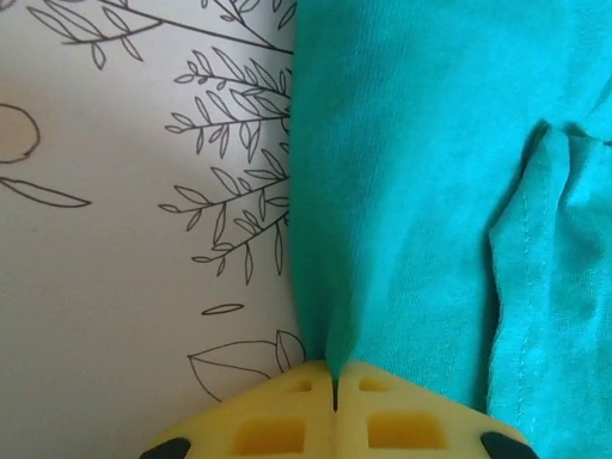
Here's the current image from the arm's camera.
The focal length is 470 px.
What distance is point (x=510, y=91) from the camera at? 4.5in
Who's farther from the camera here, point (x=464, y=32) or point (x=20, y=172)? point (x=464, y=32)
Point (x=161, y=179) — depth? 3.0in
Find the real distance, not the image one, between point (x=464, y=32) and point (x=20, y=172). 3.4in
